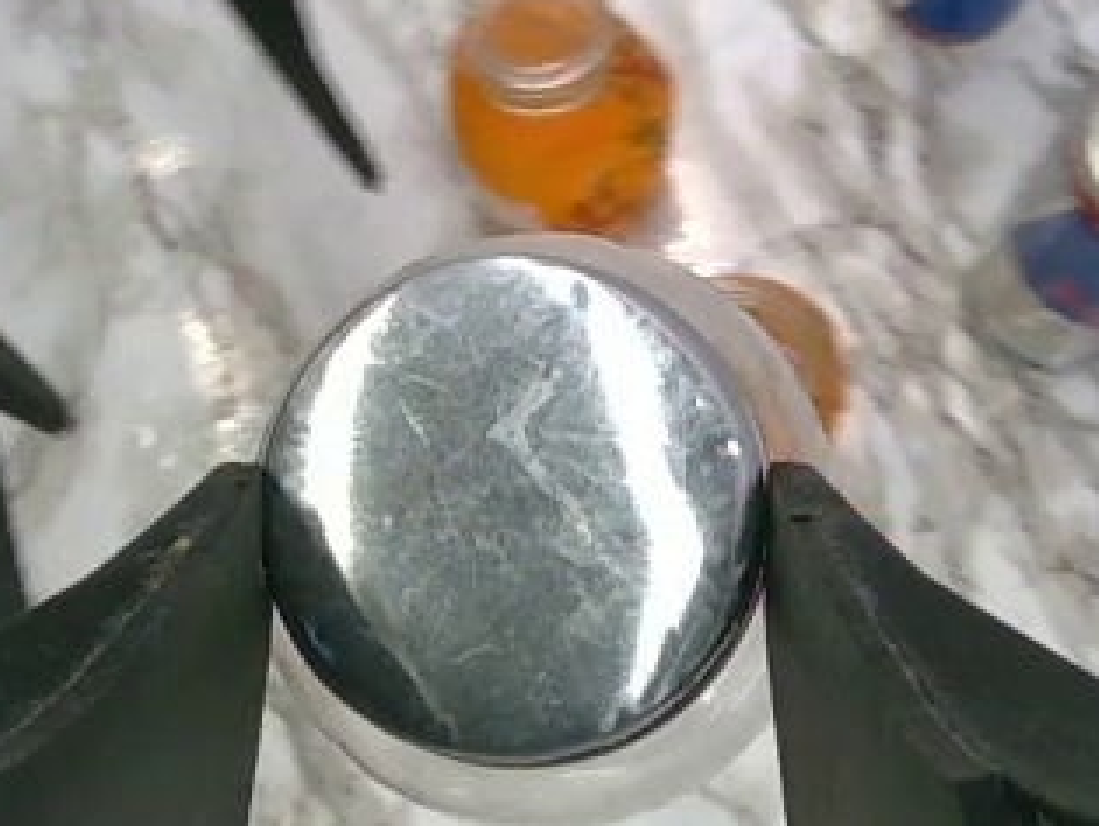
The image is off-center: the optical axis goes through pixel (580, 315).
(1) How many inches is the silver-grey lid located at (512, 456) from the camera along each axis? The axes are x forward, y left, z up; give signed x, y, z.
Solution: 5.5, 0.3, -0.6
